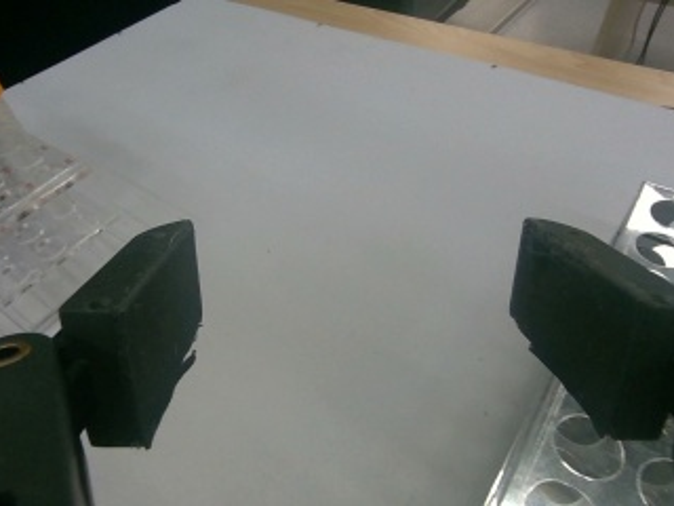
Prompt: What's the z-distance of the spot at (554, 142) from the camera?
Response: 34.7 centimetres.

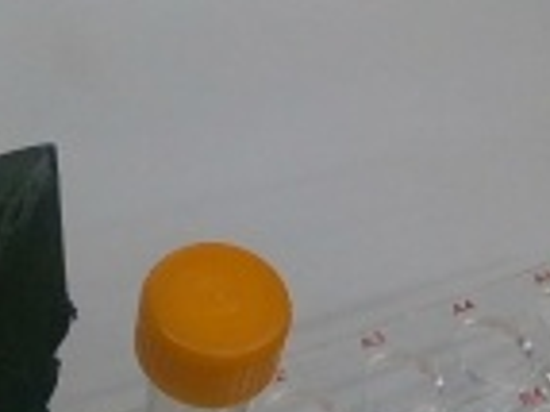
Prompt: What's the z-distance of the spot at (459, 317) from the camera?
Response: 18.6 centimetres.

